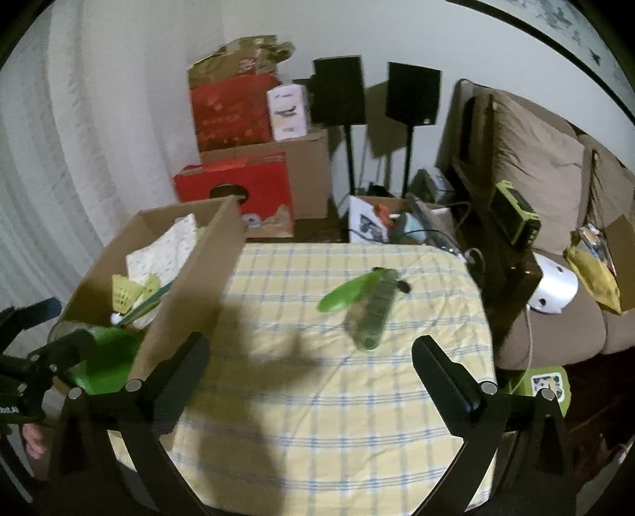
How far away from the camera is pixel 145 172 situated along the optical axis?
0.434 meters

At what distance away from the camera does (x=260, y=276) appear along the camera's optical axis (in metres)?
0.371

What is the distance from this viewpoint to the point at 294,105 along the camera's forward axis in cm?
57.7

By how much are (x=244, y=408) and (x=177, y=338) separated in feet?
0.348

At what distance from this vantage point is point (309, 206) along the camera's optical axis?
29.67 inches

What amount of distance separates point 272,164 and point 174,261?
1.113ft

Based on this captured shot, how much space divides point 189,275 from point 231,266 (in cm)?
12.3

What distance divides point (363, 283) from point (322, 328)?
90mm

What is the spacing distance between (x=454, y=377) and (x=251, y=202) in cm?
65.0

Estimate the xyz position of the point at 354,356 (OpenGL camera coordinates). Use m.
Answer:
(0.050, -0.109, -0.266)

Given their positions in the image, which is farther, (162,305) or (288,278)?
(288,278)

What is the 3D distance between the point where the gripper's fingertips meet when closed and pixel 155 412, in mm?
91

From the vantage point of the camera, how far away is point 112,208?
1.182ft

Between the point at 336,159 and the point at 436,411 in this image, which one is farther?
the point at 336,159

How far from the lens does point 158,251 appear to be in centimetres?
38.9

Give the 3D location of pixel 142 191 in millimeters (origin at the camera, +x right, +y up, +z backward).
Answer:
(-391, 167, -448)

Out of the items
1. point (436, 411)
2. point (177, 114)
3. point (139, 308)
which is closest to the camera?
point (436, 411)

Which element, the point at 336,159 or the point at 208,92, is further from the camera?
the point at 336,159

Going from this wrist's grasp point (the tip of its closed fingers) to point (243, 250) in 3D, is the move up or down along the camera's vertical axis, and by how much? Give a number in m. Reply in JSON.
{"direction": "up", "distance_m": 0.058}

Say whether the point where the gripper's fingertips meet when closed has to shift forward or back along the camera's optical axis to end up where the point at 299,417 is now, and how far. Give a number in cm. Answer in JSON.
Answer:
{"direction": "forward", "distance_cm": 8.9}

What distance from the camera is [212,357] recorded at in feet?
0.902

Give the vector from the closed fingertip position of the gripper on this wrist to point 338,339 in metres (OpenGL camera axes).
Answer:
(0.032, -0.056, -0.155)

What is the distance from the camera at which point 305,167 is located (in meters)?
0.657

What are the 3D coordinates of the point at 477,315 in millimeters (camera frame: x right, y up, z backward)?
(235, -75, -283)

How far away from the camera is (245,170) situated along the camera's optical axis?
577mm

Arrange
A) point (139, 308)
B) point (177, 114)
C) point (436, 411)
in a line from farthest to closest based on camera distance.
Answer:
1. point (177, 114)
2. point (139, 308)
3. point (436, 411)

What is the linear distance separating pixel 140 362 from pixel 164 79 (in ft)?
2.116
